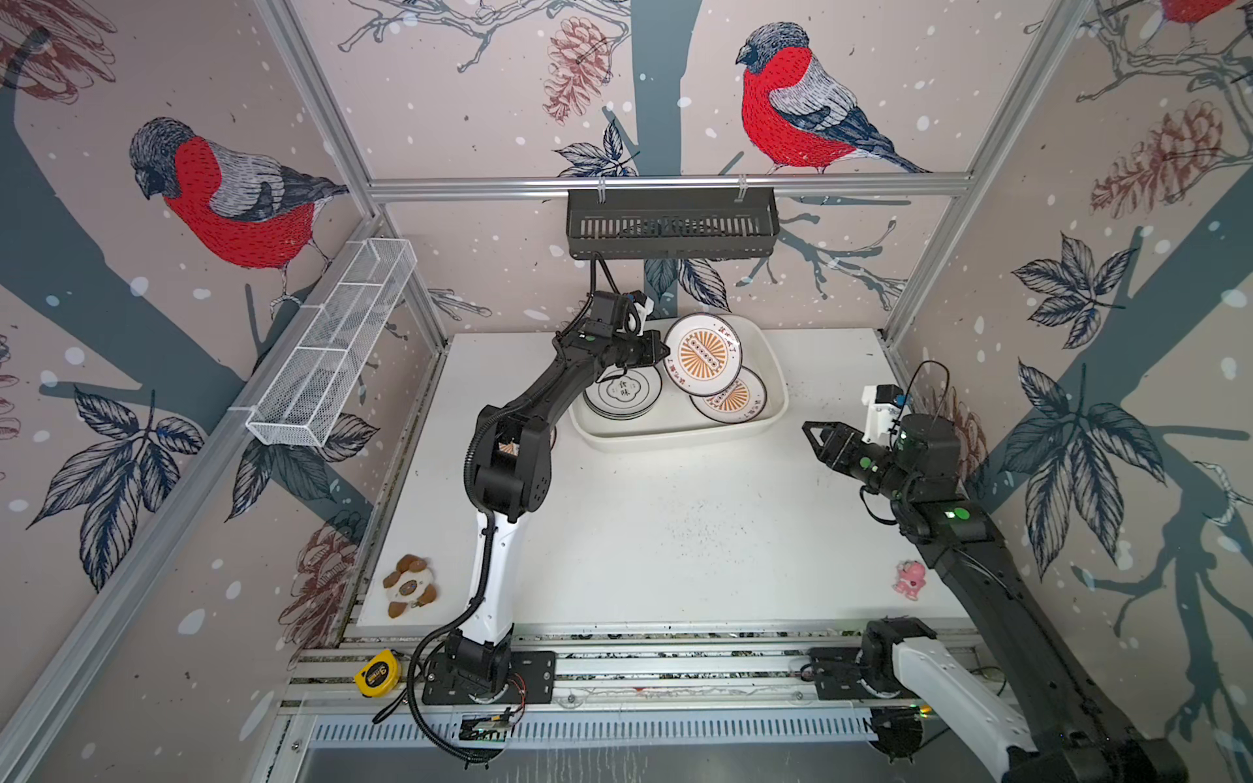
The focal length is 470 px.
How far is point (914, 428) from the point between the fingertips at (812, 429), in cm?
20.4
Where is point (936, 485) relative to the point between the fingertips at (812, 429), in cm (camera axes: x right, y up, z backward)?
7.7, -4.7, 20.2
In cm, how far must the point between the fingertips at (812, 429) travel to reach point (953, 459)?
23.4
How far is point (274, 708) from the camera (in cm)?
72.6
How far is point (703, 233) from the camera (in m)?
1.076
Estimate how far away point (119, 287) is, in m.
0.530
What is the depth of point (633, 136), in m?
0.910
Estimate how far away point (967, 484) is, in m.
0.992
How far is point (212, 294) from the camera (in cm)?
63.6
